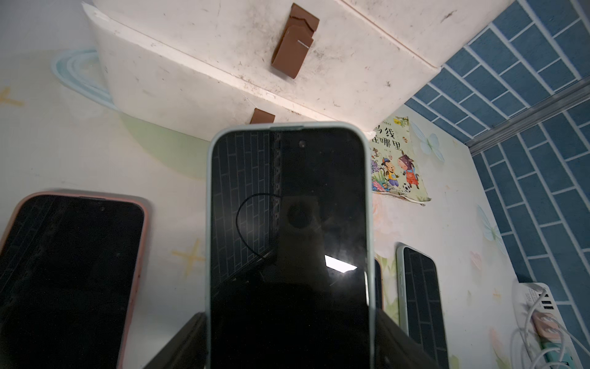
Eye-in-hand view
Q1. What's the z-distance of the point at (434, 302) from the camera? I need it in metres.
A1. 0.284m

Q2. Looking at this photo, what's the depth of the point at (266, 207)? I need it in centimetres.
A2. 8.8cm

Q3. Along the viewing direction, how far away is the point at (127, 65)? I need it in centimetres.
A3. 15.5cm

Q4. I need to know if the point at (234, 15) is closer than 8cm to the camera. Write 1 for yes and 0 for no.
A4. 0

